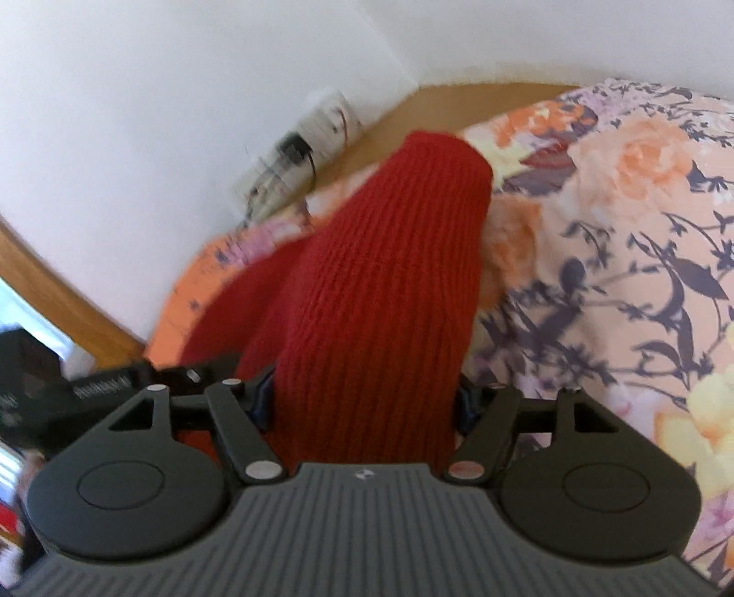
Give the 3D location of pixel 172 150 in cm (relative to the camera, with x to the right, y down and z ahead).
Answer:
(-32.9, -23.1, 48.6)

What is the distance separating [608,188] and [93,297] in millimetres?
776

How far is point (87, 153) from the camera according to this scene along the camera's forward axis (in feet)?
1.347

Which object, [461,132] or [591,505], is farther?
[461,132]

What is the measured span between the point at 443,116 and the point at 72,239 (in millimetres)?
672

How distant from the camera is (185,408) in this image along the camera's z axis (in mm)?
79

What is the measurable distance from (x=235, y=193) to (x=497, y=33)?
1.627 feet

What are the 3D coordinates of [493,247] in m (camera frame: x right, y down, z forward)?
(0.094, -0.029, 0.242)

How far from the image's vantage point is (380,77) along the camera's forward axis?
57.3 centimetres

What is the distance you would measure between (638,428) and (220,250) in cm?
56.0

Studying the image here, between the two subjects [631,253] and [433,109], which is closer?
[631,253]

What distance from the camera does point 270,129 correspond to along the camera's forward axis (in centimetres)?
54.4

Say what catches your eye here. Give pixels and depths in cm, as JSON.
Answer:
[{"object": "wall socket", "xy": [293, 149], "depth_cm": 49.8}]

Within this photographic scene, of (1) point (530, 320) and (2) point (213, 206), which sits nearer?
(1) point (530, 320)

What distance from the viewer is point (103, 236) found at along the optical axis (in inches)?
19.04

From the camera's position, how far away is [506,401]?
0.084 m

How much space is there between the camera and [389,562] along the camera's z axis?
0.036 metres

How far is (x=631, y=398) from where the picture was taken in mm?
119
